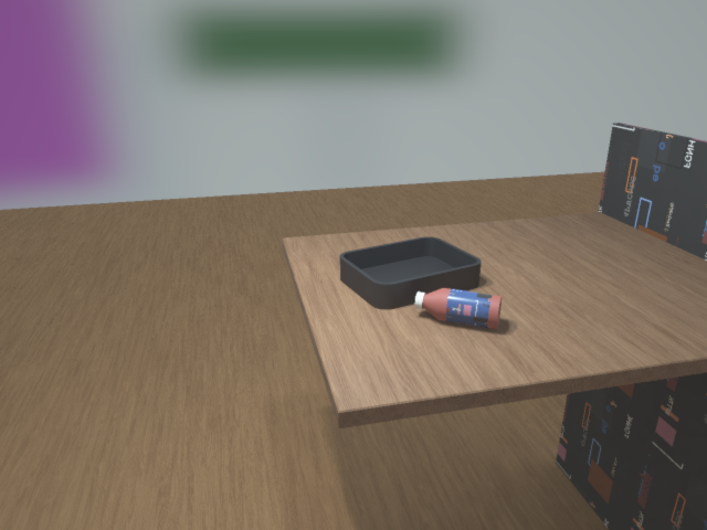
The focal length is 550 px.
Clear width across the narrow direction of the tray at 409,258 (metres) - 0.17 meters
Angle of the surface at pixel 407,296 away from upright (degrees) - 0 deg
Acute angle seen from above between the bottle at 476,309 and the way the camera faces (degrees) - 69 deg
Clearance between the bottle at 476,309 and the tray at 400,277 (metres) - 0.03 meters
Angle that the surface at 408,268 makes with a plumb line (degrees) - 90 deg
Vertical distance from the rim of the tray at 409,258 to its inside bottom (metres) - 0.04 meters
